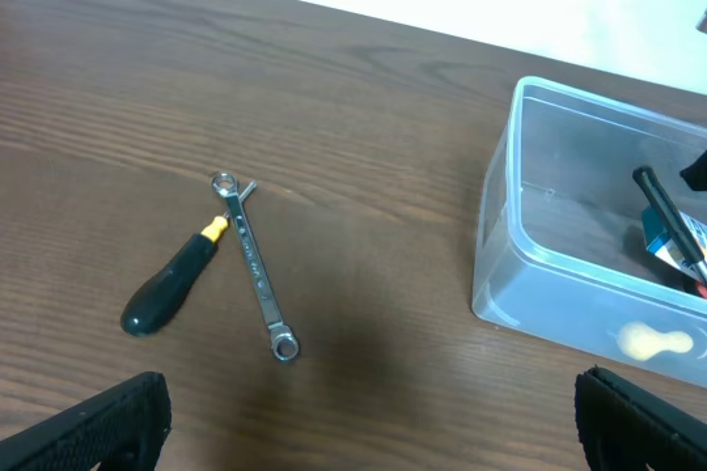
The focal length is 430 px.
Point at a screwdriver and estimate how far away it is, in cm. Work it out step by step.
Position in the image: (157, 300)
Edge pixels: (126, 331), (218, 240)
Size in the image = √((218 − 126)² + (331 − 240)²) = 129 px
Physical size ≈ 8.5 cm
Depth = focal length × physical size ÷ size in the image = 430 × 8.5 ÷ 129 = 28.3 cm
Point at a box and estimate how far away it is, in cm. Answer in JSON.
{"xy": [574, 285], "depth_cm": 23.0}
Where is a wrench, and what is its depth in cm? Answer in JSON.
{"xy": [224, 182], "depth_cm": 34.6}
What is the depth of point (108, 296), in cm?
27.1
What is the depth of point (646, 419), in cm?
6.9
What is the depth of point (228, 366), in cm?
25.8
